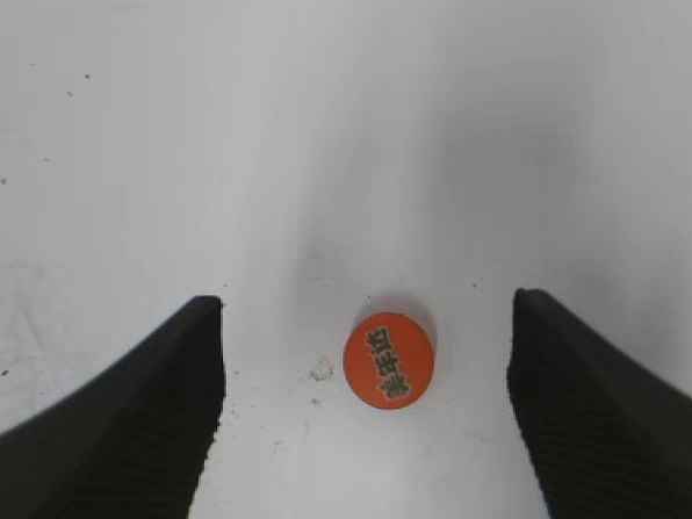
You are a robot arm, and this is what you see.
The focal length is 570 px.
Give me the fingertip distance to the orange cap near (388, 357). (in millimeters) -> ~51 mm.
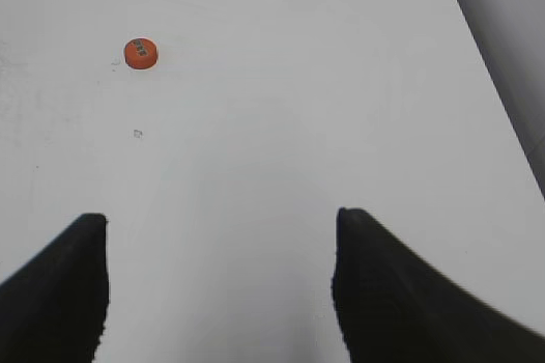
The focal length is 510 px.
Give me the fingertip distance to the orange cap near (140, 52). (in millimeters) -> ~352 mm.
